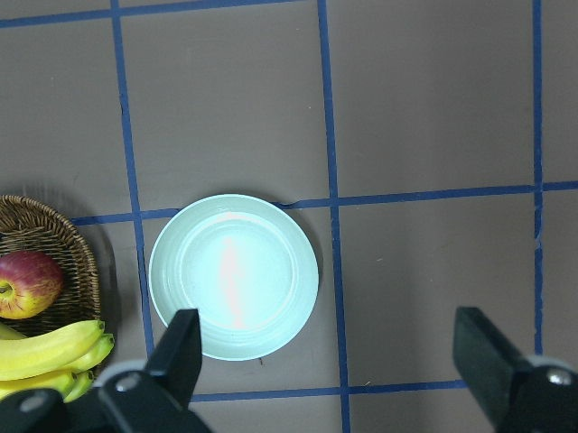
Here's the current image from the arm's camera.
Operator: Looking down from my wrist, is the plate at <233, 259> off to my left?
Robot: yes
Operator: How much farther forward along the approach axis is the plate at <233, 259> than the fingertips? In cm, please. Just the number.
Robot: 33.5
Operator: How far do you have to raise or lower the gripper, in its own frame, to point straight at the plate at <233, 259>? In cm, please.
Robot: 8.5 down
